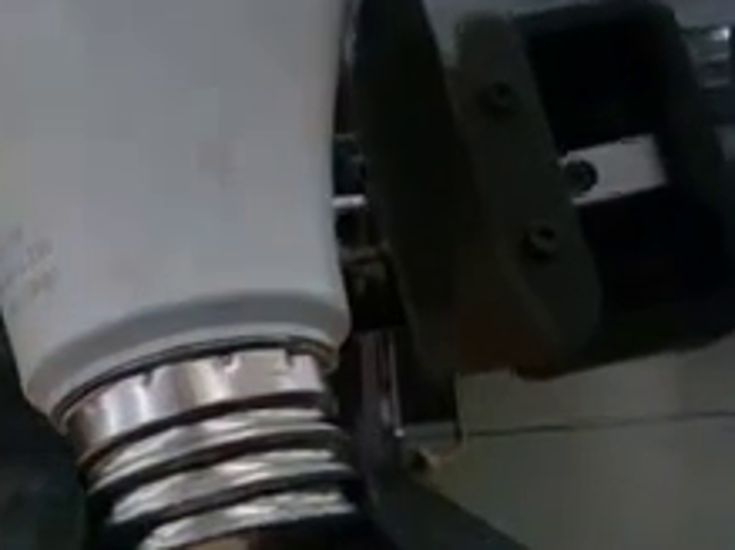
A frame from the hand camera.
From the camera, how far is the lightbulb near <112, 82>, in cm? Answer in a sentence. The lightbulb near <112, 82> sits about 10.0 cm away.
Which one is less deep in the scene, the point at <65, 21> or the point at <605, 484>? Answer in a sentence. The point at <65, 21> sits closer.
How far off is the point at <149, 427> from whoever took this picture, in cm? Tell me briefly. 9.3 cm from the camera.
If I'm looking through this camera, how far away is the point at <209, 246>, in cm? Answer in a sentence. It's roughly 9.8 cm from the lens.
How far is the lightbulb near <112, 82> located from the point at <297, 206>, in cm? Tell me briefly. 2.1 cm or so.
